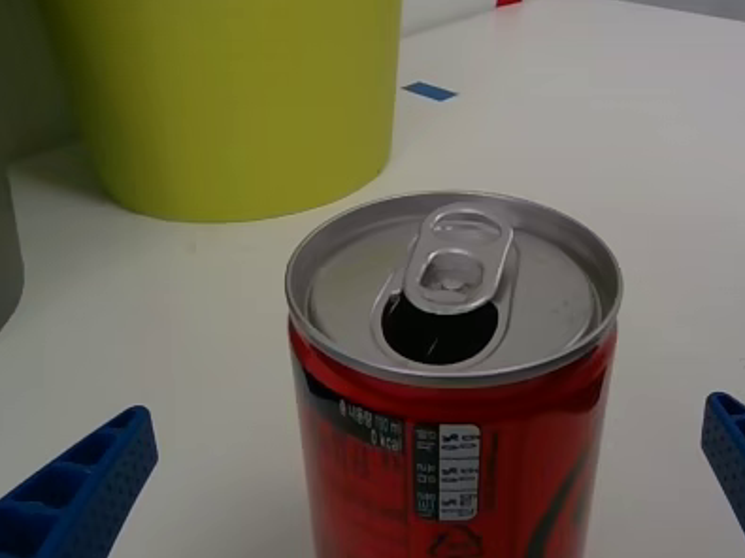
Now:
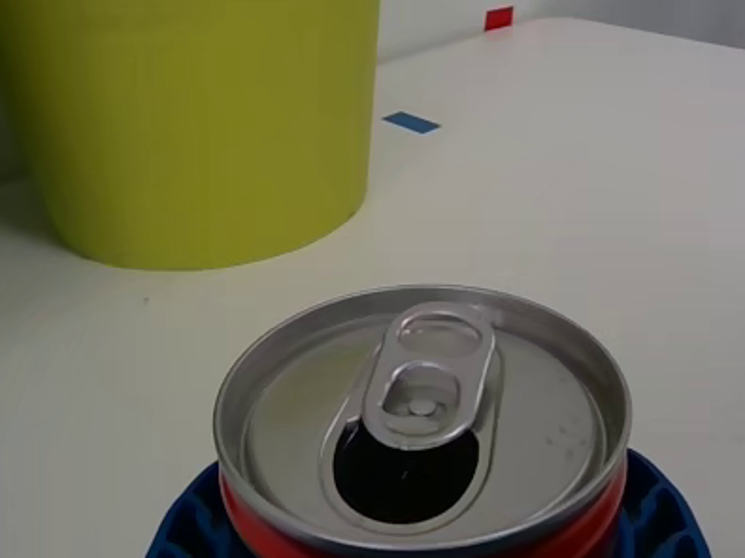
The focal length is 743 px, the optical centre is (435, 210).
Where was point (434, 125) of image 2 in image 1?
[451, 93]
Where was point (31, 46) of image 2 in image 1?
[88, 12]
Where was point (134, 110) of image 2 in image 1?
[182, 70]
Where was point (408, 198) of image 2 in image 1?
[429, 158]
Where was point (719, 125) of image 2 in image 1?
[723, 91]
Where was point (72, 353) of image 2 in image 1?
[130, 292]
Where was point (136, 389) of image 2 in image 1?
[191, 321]
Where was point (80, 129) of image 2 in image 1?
[131, 89]
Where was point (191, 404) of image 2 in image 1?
[241, 332]
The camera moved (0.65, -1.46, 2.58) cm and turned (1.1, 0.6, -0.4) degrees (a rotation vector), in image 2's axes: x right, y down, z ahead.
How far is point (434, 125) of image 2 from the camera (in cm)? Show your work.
Same point in image 1: (451, 93)
Lens distortion: small
Without the rotation = (451, 93) rotated by (-1.1, -0.6, 0.4) degrees = (444, 108)
Disparity in y = 108 - 125 = -17 px
Pixels from centre = 108 - 210 = -102 px
Depth = (focal length * move down - pixels from centre * move ahead) / disparity = (743 * (-1.46) - (-102) * 2.58) / (-17) = (-1084.78 - (-263.16)) / (-17) = -821.62 / (-17) = 48.3 cm
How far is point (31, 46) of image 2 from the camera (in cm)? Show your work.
Same point in image 1: (88, 12)
Lens distortion: small
Without the rotation = (88, 12) rotated by (-1.1, -0.6, 0.4) degrees = (82, 24)
Disparity in x = 82 - 31 = 51 px
Pixels from centre = 82 - 435 = -353 px
Depth = (focal length * move right - pixels from centre * move ahead) / disparity = (743 * 0.65 - (-353) * 2.58) / 51 = (482.95 - (-910.74)) / 51 = 1393.69 / 51 = 27.3 cm
